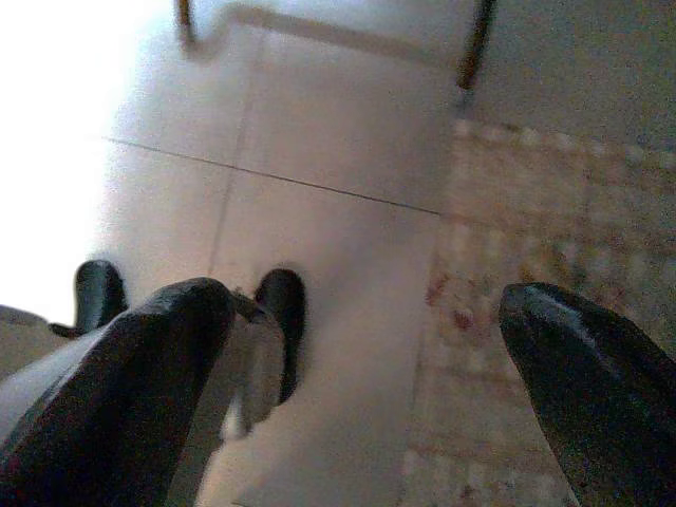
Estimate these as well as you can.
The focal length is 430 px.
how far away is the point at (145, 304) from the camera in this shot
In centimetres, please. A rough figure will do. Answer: 8 centimetres.
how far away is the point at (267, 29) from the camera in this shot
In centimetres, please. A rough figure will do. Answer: 64 centimetres.
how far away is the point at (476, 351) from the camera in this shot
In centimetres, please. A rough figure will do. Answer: 63 centimetres.
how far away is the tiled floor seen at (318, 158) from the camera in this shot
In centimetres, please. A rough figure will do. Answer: 63 centimetres.
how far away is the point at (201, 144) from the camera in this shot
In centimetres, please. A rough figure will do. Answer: 63 centimetres.
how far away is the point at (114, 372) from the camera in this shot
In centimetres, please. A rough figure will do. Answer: 6 centimetres.
